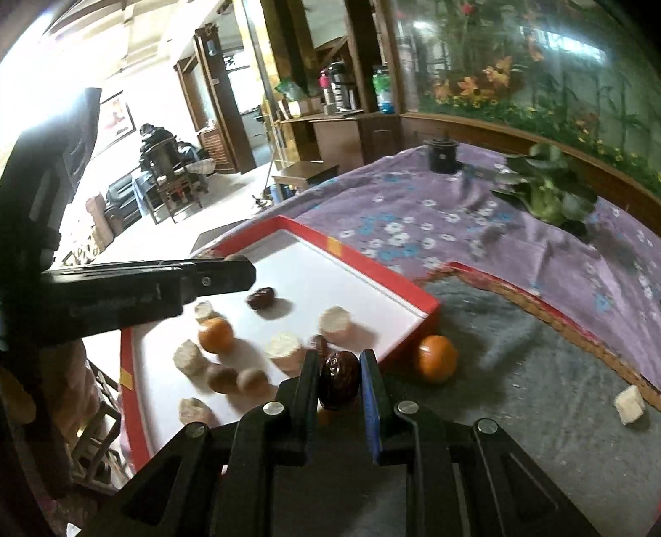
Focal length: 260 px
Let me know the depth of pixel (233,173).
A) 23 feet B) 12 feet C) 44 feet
B
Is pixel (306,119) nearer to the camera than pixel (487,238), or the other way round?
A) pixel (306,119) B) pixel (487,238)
B
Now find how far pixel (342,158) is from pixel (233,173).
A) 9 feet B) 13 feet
A
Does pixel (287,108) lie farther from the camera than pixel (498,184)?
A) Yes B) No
A
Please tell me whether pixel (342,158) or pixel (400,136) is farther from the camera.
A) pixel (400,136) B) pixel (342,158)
B
